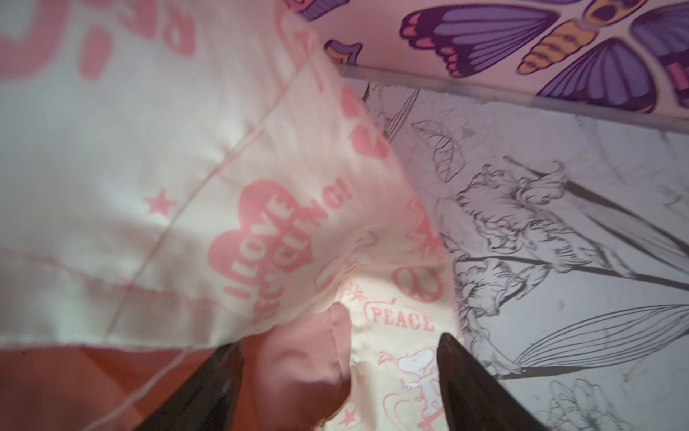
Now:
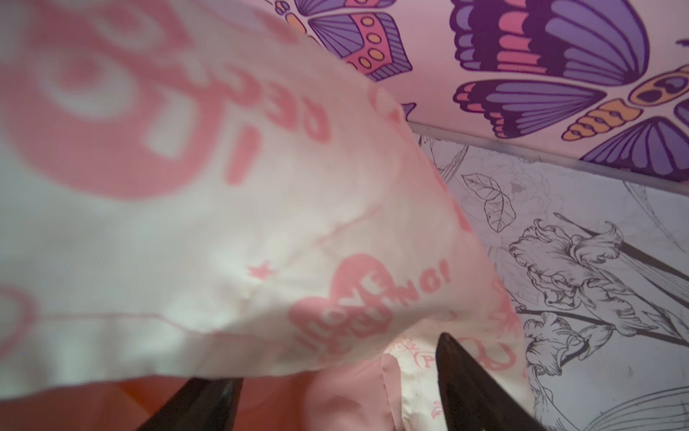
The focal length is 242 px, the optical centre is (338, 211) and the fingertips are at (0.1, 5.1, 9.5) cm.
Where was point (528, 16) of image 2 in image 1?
out of view
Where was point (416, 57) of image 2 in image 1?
out of view
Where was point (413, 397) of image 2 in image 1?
[361, 348]
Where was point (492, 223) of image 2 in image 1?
[441, 173]
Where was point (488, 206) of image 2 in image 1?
[437, 155]
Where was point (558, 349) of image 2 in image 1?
[497, 291]
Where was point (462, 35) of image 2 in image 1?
out of view
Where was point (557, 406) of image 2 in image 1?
[493, 342]
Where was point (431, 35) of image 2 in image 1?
out of view
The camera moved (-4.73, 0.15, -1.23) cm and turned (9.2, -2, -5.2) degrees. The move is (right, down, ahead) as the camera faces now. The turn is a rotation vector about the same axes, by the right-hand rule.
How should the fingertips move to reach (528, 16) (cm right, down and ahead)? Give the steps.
Same point in image 1: out of view, so can't triangulate
Estimated depth ≈ 19.3 cm
Right of the camera ≈ 15.1 cm
Down from the camera ≈ -14.5 cm
From the fingertips = (right, down, depth) - fingertips = (15.1, -14.5, 19.3) - (0.1, 5.1, 9.5) = (15.0, -19.6, 9.8) cm
Would closing now pinch that exact spot? no
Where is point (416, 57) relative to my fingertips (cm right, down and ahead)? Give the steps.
Same point in image 1: out of view, so can't triangulate
Estimated depth ≈ 25.3 cm
Right of the camera ≈ 8.1 cm
Down from the camera ≈ -15.0 cm
From the fingertips = (right, down, depth) - fingertips = (8.1, -15.0, 25.3) - (0.1, 5.1, 9.5) = (8.0, -20.1, 15.8) cm
Would closing now pinch that exact spot? no
